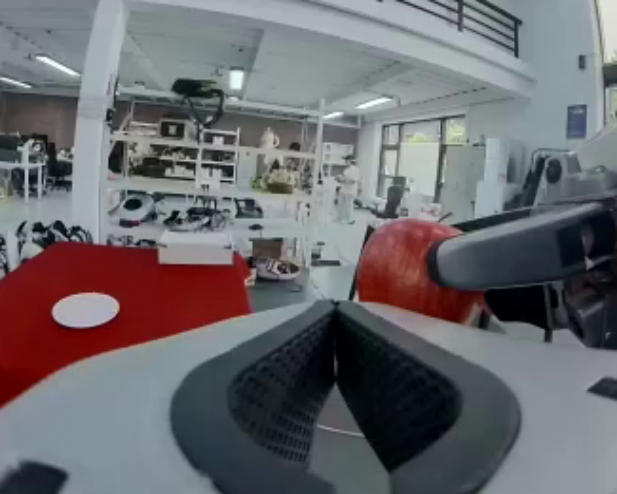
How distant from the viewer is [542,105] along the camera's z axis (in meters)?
3.056

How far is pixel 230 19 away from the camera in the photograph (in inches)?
81.01

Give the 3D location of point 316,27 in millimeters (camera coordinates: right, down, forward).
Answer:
(39, -2025, 2147)

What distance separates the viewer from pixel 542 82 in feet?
9.677

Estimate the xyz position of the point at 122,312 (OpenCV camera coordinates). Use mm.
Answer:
(-448, 179, 664)

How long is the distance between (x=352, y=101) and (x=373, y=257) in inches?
225.04

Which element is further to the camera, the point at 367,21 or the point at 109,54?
the point at 367,21

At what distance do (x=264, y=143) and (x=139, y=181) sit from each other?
1322mm

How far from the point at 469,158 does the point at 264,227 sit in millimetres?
3468

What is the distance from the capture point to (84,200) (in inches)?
86.90

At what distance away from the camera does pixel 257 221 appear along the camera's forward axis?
3129 mm

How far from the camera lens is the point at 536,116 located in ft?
10.472

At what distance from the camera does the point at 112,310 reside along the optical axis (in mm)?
638

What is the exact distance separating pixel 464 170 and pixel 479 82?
1596 mm

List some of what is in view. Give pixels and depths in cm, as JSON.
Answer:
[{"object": "white plate", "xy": [88, 312], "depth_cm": 61.2}, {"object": "red apple", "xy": [403, 266], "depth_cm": 15.6}]

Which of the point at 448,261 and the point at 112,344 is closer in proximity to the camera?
the point at 448,261

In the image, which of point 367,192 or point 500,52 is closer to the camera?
point 500,52

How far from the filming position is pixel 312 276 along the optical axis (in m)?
2.984
